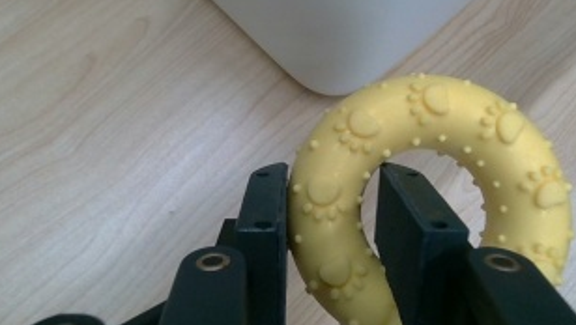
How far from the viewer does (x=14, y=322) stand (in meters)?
0.21

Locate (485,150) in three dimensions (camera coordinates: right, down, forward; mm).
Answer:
(40, -2, 81)

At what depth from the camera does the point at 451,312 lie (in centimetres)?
7.3

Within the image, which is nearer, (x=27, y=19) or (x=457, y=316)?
(x=457, y=316)

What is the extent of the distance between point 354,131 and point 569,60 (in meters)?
0.27

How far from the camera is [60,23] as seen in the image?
0.27 metres

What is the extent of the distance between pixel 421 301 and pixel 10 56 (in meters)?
0.29

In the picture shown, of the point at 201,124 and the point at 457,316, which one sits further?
the point at 201,124

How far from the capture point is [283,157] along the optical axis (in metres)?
0.24

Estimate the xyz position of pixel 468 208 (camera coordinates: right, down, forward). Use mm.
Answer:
(108, 27, 240)

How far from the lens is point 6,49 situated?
26.4cm

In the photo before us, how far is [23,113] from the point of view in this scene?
0.821 ft

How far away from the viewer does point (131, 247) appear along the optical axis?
0.23 m

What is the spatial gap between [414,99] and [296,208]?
3.3 centimetres

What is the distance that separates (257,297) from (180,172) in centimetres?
17.6

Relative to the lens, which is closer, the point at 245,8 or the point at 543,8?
the point at 245,8

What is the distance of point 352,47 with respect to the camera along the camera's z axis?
0.656ft

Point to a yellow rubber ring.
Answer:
(431, 146)
